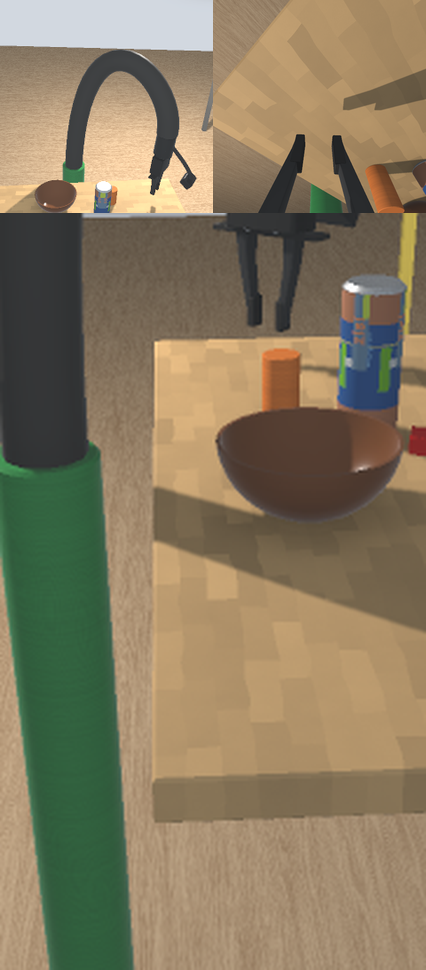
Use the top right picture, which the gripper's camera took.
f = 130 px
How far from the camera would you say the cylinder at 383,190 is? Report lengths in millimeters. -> 187
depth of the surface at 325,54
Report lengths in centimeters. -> 12.4
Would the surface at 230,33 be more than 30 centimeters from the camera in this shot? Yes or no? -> yes
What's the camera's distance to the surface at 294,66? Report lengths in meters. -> 0.130
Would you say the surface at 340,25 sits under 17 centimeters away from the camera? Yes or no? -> yes
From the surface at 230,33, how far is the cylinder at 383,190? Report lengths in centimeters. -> 89.6
